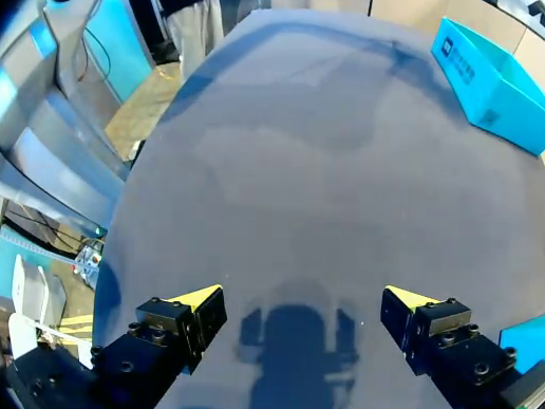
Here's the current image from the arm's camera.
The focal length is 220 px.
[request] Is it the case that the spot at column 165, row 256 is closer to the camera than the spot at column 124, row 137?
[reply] yes
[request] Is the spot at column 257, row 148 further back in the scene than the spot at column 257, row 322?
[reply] yes
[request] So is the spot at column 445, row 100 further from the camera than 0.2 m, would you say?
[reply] yes
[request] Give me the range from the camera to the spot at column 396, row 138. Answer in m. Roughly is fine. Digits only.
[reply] 0.31
